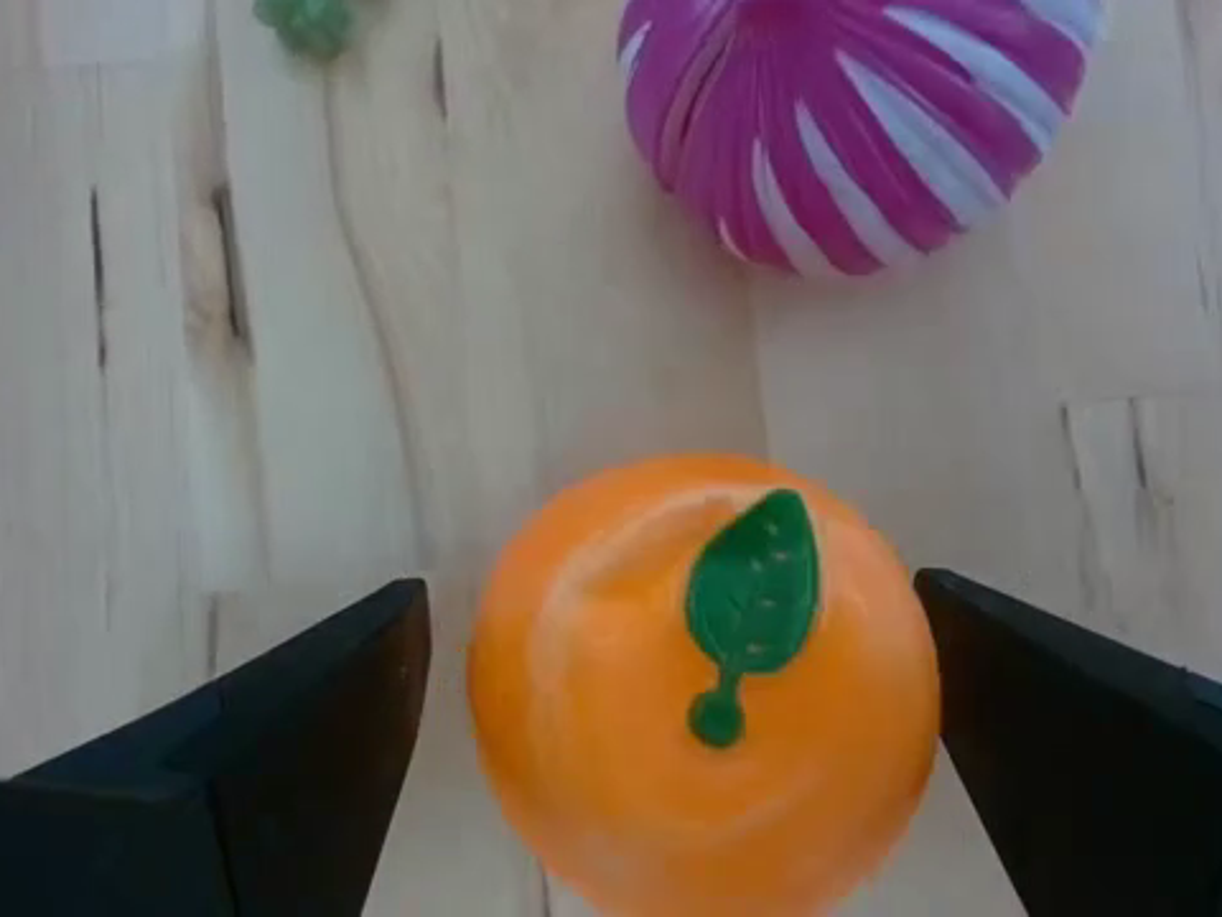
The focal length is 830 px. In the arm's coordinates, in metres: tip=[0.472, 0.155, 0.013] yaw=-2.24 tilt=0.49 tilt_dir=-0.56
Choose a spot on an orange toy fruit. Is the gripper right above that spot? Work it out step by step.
Orange toy fruit: pixel (703, 676)
Where the gripper would land: (666, 611)
Error right in the image ≈ 0.002 m
Error up in the image ≈ -0.006 m
Image right, in the arm's axes = (cos(yaw), sin(yaw)) = (cos(-2.24), sin(-2.24)) = (-0.620, -0.784)
Image up, in the arm's axes = (-sin(yaw), cos(yaw)) = (0.784, -0.620)
Move = error right × image right + error up × image up = 0.002 × (-0.620, -0.784) + (-0.006) × (0.784, -0.620) = (-0.006, 0.002) m
Goal = tip + move = (0.472, 0.155) + (-0.006, 0.002) = (0.466, 0.157) m
Distance to move = √((-0.006)² + 0.002²) = 0.006 m
Lined up (within 0.02 m)? 0.006 < 0.02, so yes
